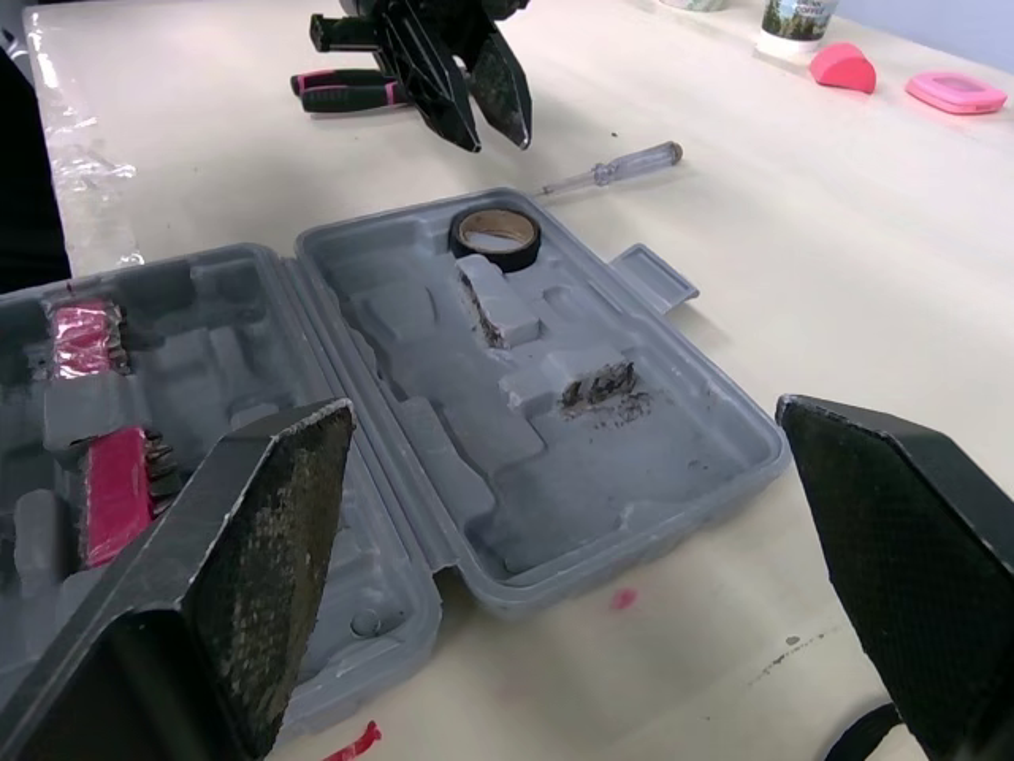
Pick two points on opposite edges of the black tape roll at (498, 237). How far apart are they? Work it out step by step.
Actual size ≈ 4.2 cm
Edges: (453, 224), (538, 249)
Apparent size = √((538 - 453)² + (249 - 224)²) = 89 px
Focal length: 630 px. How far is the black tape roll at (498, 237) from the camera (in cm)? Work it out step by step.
Distance = focal length · actual size / apparent size = 630 · 4.2 / 89 = 29.7 cm
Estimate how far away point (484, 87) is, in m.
0.28
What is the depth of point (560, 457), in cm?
20.8
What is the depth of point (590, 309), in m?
0.26
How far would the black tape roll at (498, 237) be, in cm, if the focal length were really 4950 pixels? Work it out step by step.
Distance = focal length · actual size / apparent size = 4950 · 4.2 / 89 = 233.6 cm
